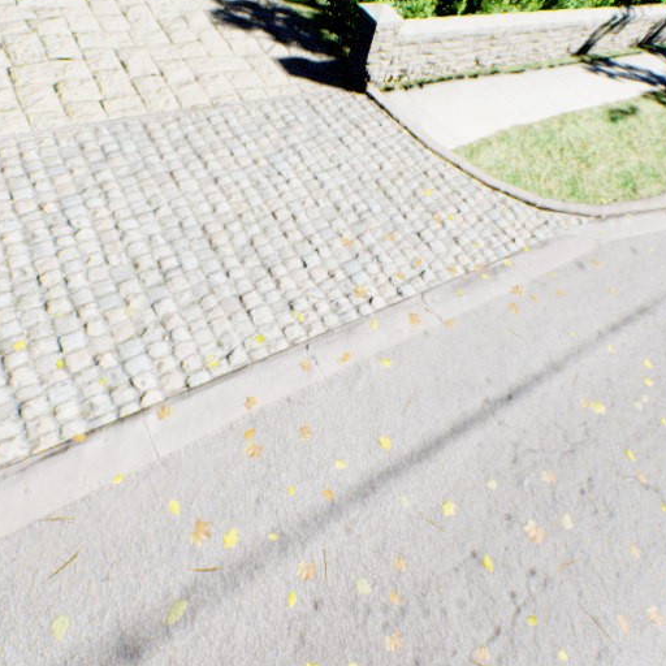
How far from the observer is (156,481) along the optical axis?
2890 millimetres

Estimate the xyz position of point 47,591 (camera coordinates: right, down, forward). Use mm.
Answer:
(-1657, 1485, 2509)

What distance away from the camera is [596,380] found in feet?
13.7

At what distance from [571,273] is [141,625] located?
5.11 metres

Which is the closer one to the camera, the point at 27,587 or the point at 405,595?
the point at 27,587

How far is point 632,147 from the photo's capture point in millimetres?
6484

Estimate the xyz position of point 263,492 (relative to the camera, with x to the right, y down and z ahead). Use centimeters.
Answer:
(-49, 111, 301)

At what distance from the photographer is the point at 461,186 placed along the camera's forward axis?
5.12 m

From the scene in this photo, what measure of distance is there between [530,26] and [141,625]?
879 centimetres

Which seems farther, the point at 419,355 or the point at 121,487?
the point at 419,355

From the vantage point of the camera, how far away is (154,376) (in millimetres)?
3189

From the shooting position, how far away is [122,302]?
3.38 meters

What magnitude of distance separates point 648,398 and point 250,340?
3.91 meters

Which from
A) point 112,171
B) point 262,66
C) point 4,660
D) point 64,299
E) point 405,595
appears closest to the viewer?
point 4,660

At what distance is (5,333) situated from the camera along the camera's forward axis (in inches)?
120

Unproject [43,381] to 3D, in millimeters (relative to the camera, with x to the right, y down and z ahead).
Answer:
(-2068, 338, 2978)

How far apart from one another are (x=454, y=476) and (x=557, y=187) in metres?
4.25

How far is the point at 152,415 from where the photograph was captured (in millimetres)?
3069

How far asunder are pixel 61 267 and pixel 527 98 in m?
7.06

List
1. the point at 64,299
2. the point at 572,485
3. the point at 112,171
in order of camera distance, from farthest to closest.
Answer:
the point at 112,171, the point at 572,485, the point at 64,299

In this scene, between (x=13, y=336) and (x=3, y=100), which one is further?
(x=3, y=100)

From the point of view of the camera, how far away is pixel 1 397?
2870mm

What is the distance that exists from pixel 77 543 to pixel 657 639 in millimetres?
4014
